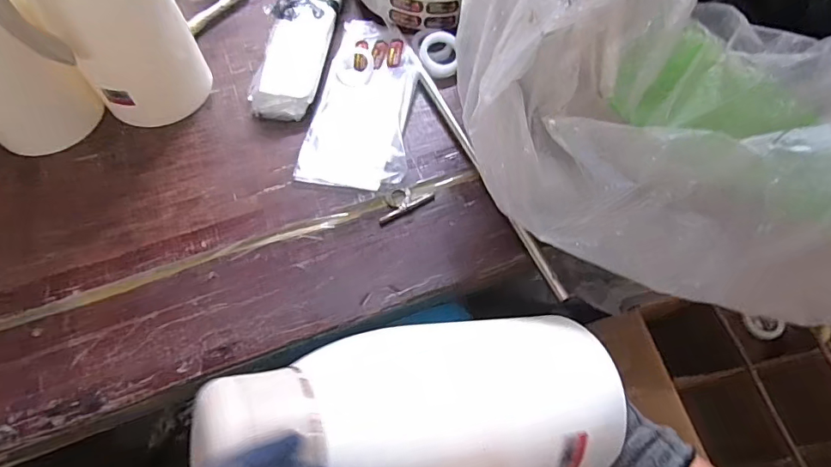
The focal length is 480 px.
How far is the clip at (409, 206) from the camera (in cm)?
55.6
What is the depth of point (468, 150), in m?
0.570
